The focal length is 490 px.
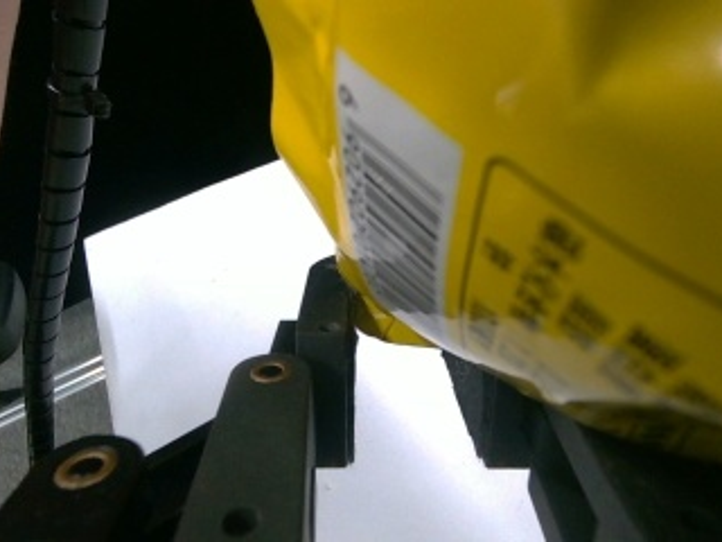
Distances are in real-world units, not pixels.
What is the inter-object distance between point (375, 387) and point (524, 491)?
0.08 m

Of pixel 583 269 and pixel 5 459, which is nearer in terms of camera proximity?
pixel 583 269

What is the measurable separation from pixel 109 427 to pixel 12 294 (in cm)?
87.1

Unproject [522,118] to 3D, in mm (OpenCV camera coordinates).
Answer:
(14, -13, 42)

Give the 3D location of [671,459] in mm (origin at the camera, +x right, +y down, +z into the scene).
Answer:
(36, 22, 56)

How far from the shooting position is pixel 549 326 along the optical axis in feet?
0.17

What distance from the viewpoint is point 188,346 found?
0.928 feet

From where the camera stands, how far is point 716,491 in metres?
0.05

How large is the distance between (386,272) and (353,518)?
164mm

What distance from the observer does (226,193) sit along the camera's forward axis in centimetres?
39.4

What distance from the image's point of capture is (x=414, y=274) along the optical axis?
0.06 metres

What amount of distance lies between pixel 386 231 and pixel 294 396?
0.03 meters

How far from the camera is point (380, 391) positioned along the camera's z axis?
9.41 inches

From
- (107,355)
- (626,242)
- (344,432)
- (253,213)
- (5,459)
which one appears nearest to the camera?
(626,242)

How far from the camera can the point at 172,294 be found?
0.32m

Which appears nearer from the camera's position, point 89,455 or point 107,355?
point 89,455

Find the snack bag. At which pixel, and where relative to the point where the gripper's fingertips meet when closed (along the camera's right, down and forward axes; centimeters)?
(610, 204), offset (1.2, -1.2, -7.2)

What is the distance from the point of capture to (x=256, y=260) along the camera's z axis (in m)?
0.33
